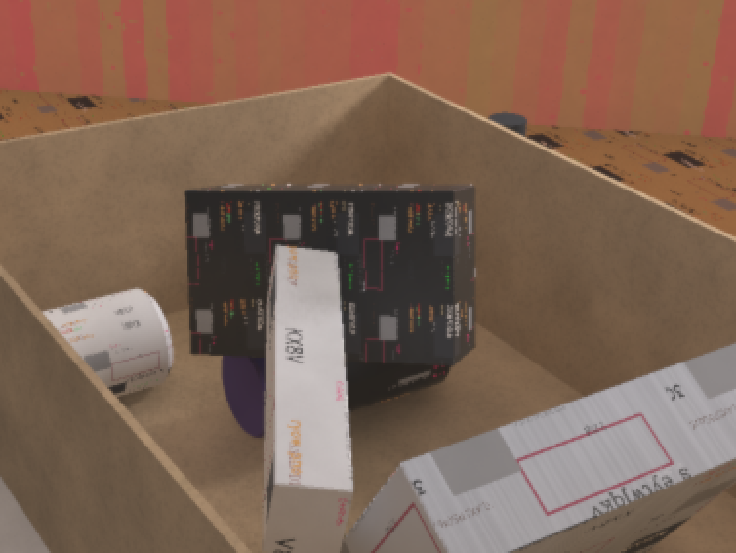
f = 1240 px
The box @ (x=541, y=505) sits 55.4cm from the camera.
Of pixel (x=535, y=364) and pixel (x=586, y=495), the one farther from the camera is pixel (x=535, y=364).
Comparing pixel (x=459, y=469) with pixel (x=174, y=198), the nearer to the camera is pixel (x=459, y=469).
Seen from the camera, pixel (x=26, y=456) lies further off than pixel (x=582, y=417) by about 13.9cm.
From the viewpoint of this photo, pixel (x=362, y=249) is 73.4cm away.
